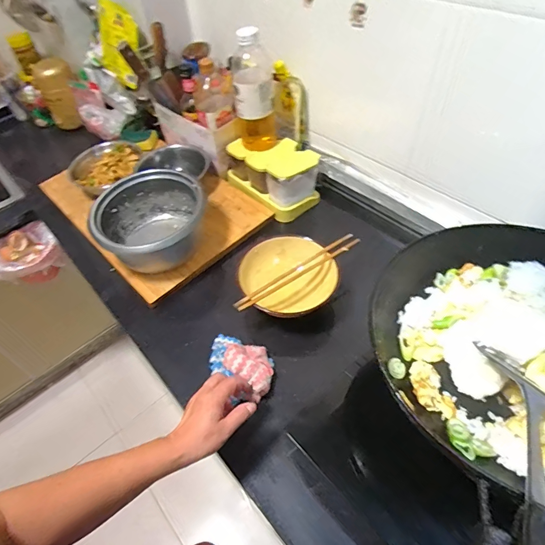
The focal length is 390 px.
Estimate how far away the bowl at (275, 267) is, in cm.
73.2
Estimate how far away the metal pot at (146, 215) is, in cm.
83.0
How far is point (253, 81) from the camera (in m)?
0.79
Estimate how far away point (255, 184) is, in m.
0.85
